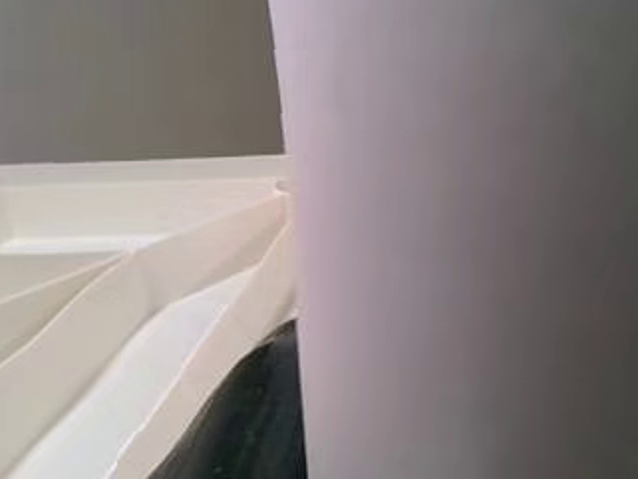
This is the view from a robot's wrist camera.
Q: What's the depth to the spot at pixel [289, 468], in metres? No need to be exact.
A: It's roughly 0.06 metres from the lens.
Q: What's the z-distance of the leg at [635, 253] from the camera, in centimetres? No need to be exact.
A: 5 centimetres, roughly.
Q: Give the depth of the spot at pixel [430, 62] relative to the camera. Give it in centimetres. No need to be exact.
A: I'd say 5 centimetres.
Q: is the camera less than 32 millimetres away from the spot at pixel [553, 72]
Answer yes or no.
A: No.
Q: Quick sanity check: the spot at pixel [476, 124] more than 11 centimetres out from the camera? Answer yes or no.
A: No.
